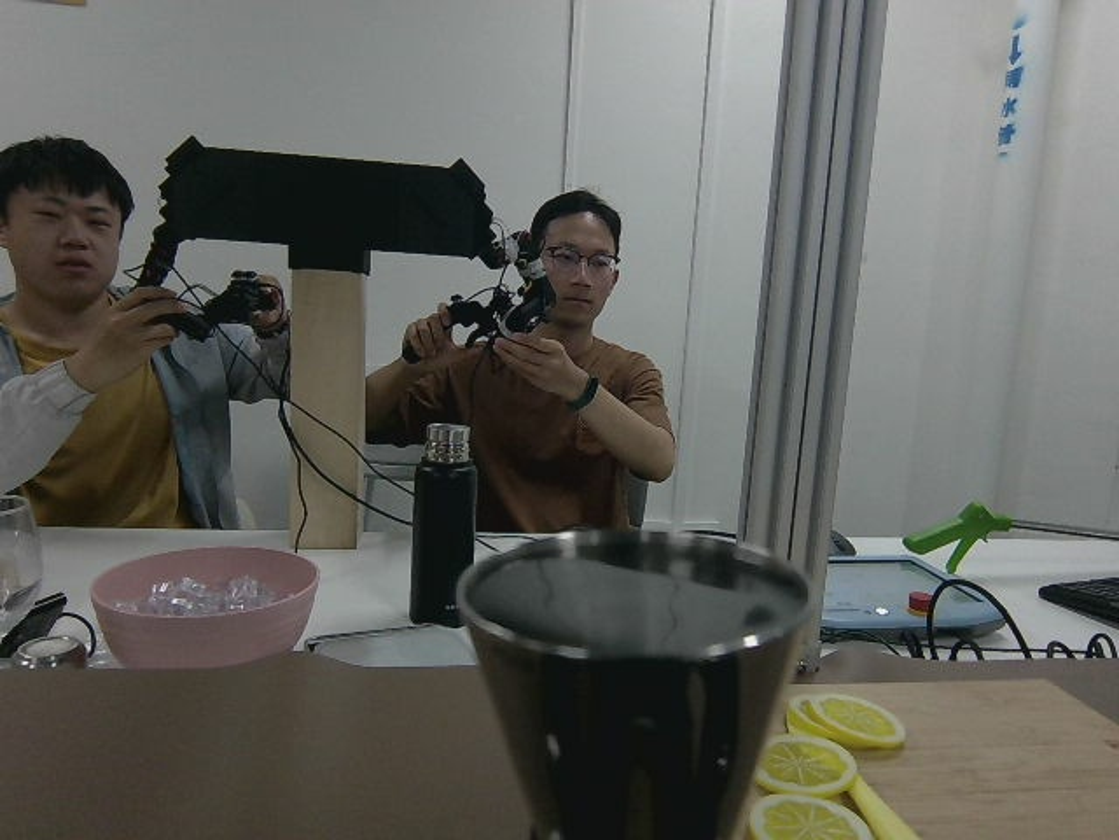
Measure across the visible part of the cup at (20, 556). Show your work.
Physical size ≈ 9.4 cm
Endpoints: (20, 497), (20, 618)
Apparent size = 618 − 497 = 121 px
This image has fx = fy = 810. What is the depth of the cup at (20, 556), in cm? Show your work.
Depth = focal length × physical size ÷ apparent size = 810 × 9.4 ÷ 121 = 62.9 cm
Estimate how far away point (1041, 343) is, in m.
2.328
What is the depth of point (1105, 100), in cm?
215.2
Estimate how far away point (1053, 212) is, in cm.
230.1
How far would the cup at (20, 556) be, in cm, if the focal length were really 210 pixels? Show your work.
Depth = focal length × physical size ÷ apparent size = 210 × 9.4 ÷ 121 = 16.3 cm
